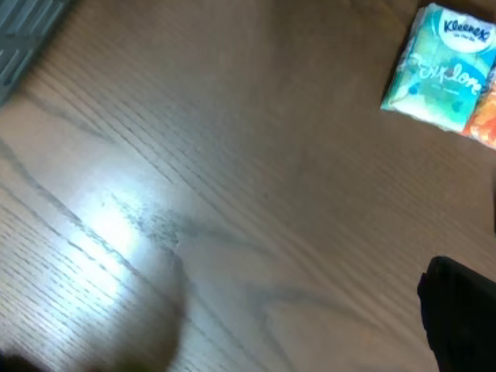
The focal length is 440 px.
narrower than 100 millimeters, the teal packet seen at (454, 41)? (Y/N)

Y.

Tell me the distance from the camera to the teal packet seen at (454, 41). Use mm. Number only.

284

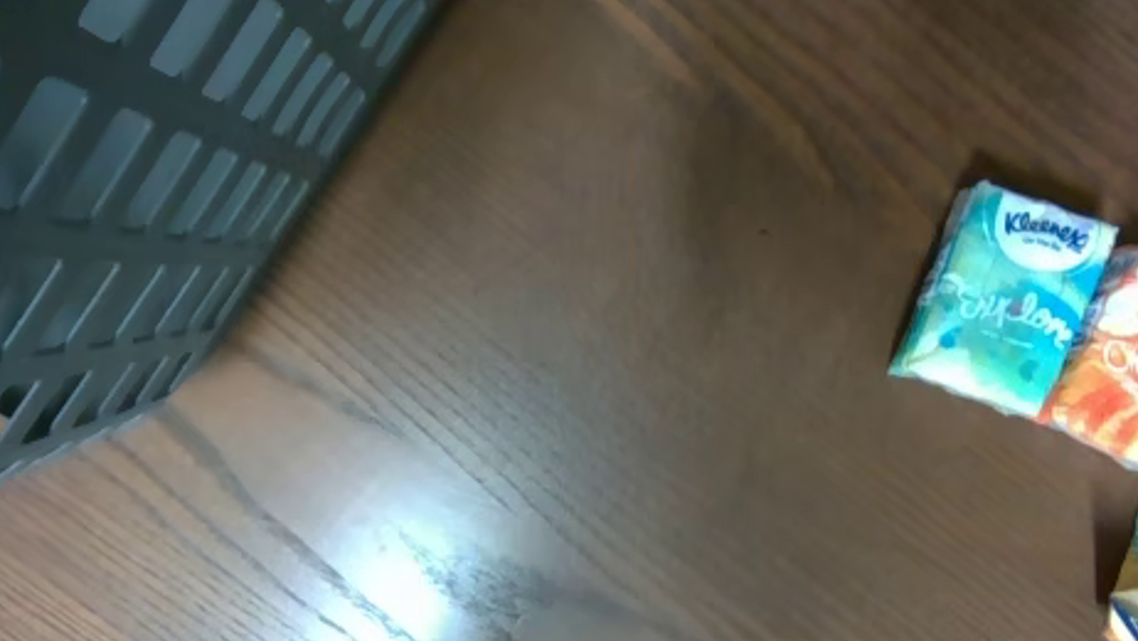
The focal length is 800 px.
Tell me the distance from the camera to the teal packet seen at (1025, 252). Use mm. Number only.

281

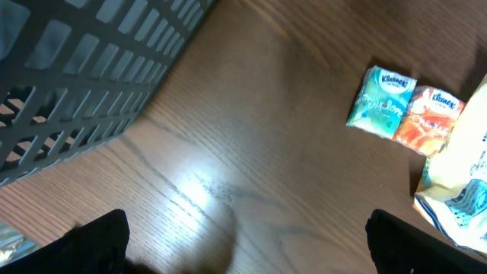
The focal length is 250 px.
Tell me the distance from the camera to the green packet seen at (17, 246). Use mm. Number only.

367

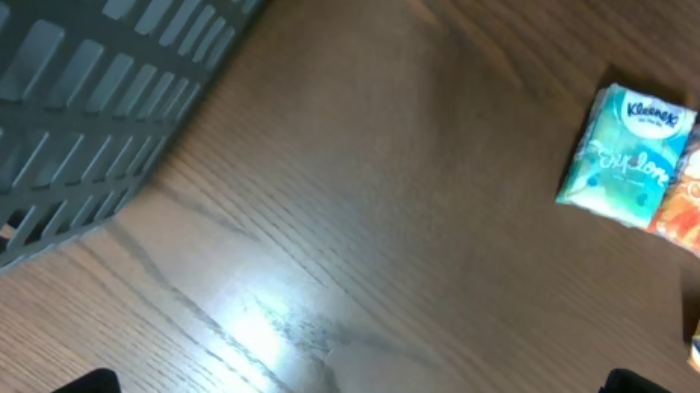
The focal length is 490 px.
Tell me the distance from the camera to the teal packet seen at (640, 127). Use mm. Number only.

281

